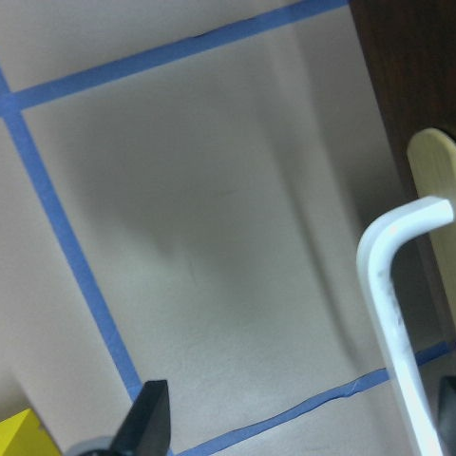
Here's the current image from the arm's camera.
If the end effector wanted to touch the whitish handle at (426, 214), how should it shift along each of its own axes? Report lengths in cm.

3.9 centimeters right, 6.4 centimeters up, 1.2 centimeters back

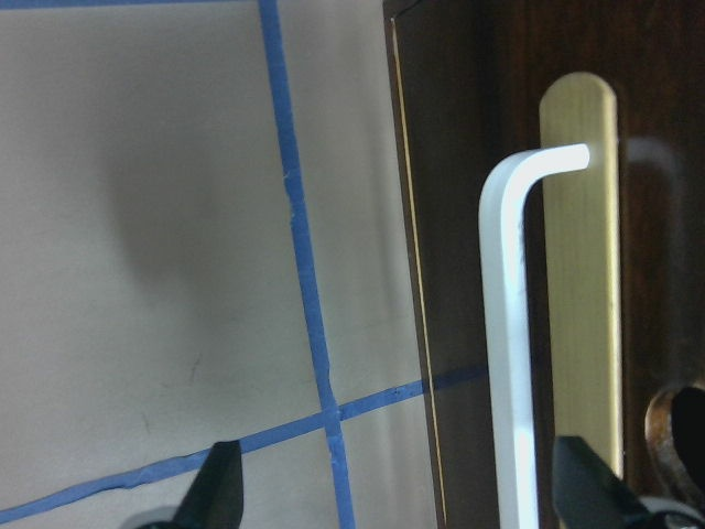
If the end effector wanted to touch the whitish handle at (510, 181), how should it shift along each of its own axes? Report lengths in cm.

3.4 centimeters right, 8.3 centimeters up, 0.2 centimeters forward

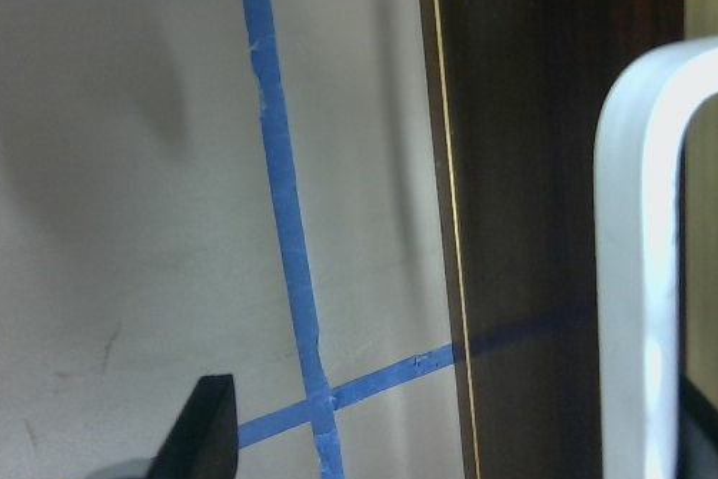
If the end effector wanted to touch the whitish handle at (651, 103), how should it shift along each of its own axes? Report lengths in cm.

3.5 centimeters right, 7.0 centimeters up, 3.5 centimeters back

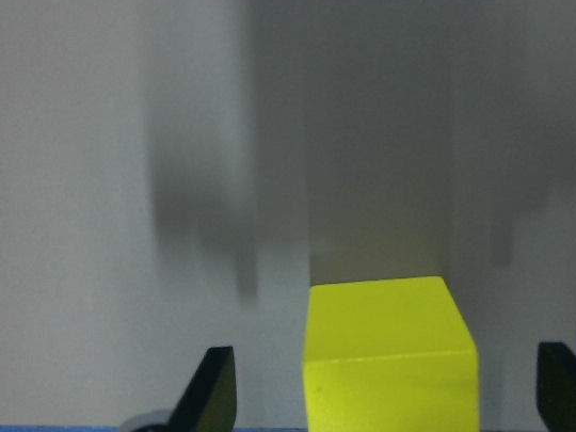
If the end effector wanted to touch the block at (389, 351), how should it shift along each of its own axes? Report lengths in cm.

0.1 centimeters right, 0.9 centimeters up, 1.6 centimeters back

